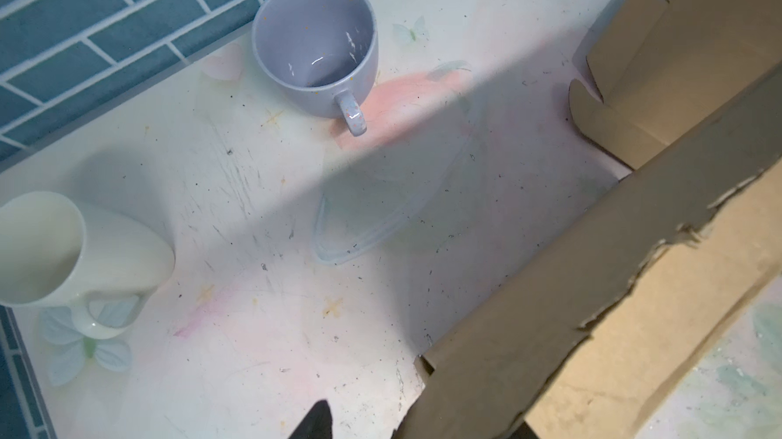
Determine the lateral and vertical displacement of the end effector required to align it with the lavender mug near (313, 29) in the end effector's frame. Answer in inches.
3.9 in to the left; 5.5 in up

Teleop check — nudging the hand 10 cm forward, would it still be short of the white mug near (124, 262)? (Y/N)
Y

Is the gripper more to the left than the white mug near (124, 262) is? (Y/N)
N

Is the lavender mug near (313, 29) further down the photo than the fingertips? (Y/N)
N

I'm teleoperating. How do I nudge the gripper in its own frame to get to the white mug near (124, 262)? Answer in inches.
9.4 in to the left; 1.5 in down; 6.3 in forward

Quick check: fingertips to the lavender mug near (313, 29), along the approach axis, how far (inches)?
around 12.9 in

